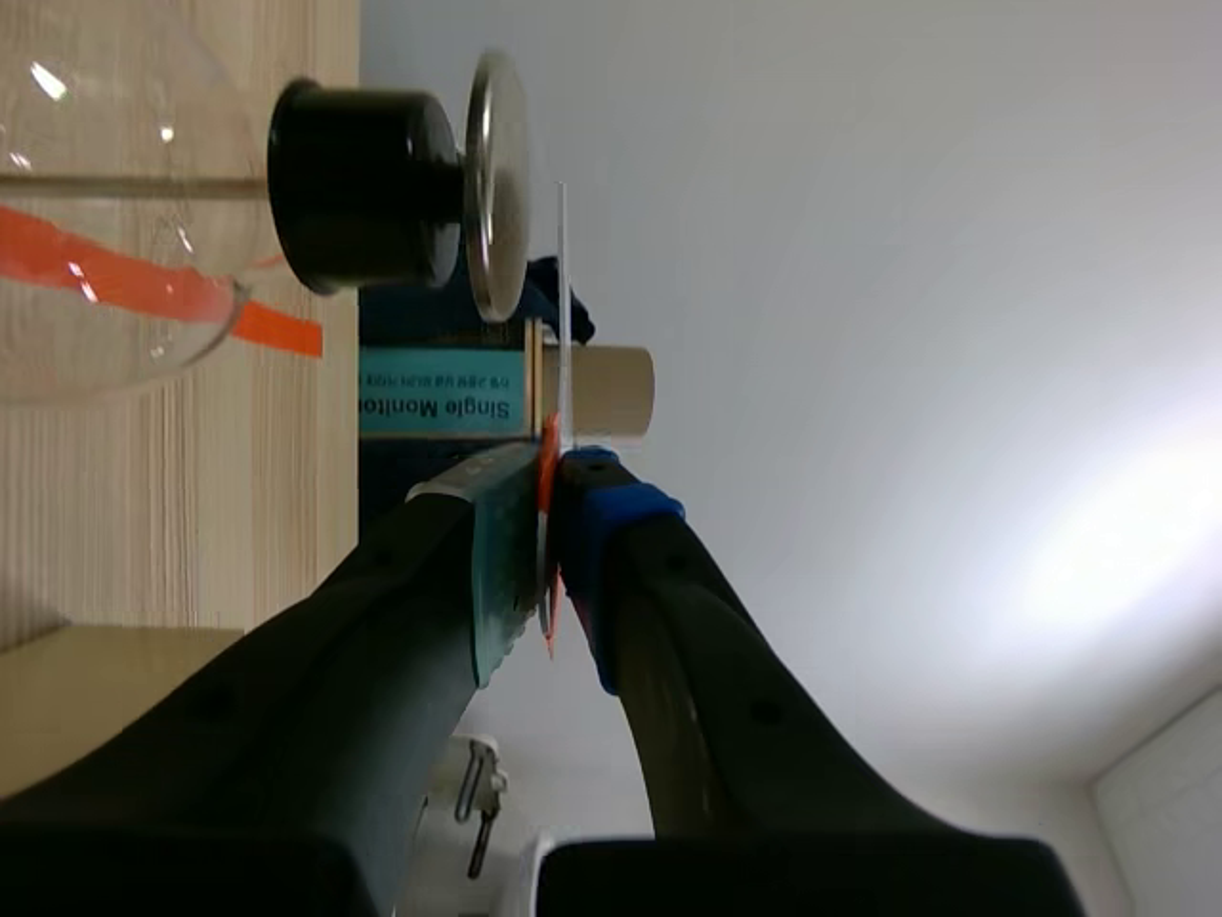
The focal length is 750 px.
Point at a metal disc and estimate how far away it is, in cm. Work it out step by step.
Position in the image: (495, 184)
Endpoints: (497, 50), (497, 321)
Apparent span = 321 − 50 = 271 px
Actual span ≈ 4.6 cm
Distance = focal length × actual span ÷ apparent span = 750 × 4.6 ÷ 271 = 12.7 cm
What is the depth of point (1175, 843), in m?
2.00
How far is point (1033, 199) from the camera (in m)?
0.94
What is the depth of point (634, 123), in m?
0.88
